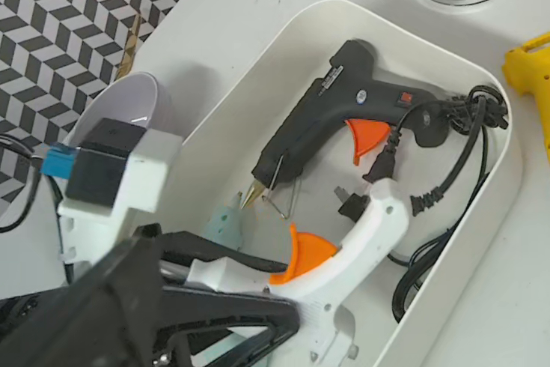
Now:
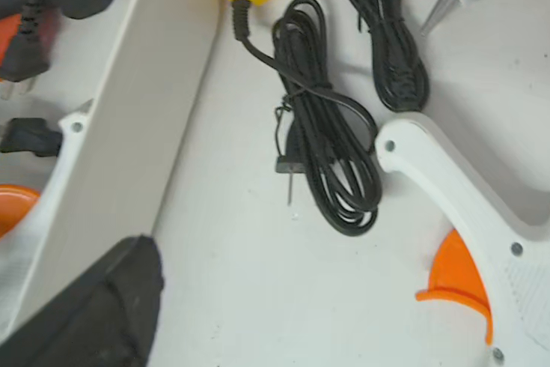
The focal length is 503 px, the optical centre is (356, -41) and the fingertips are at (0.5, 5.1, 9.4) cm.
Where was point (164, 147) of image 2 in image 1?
[465, 265]
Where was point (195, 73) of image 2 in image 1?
[500, 211]
